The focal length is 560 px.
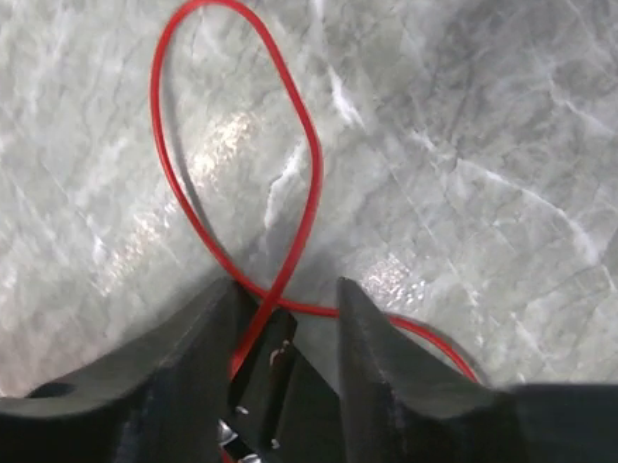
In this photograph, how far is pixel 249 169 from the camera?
213 mm

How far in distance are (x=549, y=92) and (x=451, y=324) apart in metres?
0.096

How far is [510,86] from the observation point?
0.623 feet

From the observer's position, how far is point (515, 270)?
0.699 feet

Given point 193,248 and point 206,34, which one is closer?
point 206,34

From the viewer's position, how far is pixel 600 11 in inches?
7.00

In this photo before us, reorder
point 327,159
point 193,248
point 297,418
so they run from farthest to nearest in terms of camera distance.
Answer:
point 193,248
point 327,159
point 297,418

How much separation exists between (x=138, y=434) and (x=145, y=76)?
0.171m

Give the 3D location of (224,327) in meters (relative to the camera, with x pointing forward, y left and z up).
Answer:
(0.118, 0.018, -0.020)

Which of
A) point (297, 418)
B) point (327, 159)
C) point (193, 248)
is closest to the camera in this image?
point (297, 418)

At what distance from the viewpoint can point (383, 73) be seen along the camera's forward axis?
194 mm

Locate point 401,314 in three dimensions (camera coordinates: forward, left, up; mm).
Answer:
(227, -38, -34)

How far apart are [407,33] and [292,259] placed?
3.72 inches

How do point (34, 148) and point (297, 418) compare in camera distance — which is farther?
point (34, 148)

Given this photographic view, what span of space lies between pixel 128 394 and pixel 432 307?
16.8cm

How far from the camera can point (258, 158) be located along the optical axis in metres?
0.211

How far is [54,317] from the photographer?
25.2 cm

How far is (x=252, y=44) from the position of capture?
19.7cm

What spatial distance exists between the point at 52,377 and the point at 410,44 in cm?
22.1

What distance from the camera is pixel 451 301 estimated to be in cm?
22.1

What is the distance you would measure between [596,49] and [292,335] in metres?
0.149

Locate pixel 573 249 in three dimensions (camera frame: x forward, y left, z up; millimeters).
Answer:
(207, -99, -7)

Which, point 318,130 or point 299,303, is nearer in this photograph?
point 318,130
